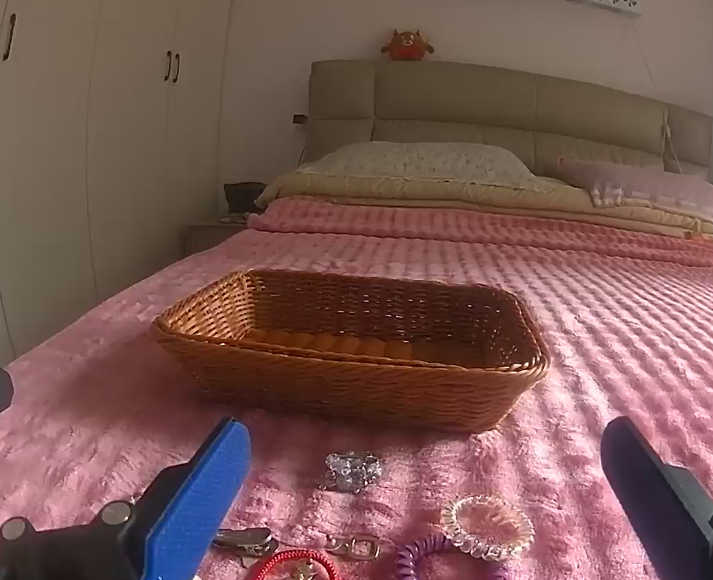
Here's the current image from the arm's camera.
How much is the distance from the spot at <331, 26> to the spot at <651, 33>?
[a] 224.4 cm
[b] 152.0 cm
b
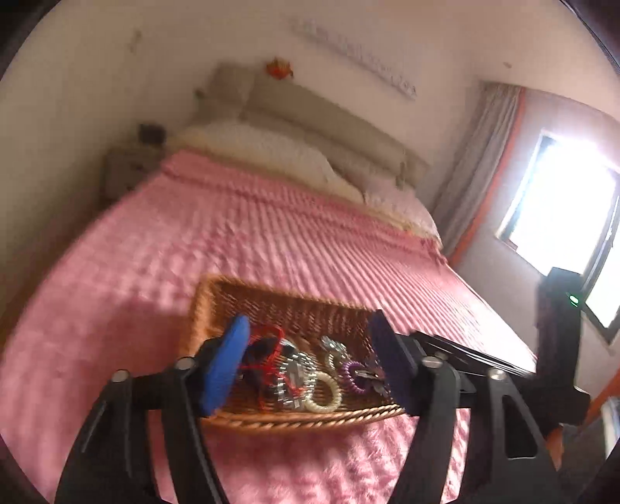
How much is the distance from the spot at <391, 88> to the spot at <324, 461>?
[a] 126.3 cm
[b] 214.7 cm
b
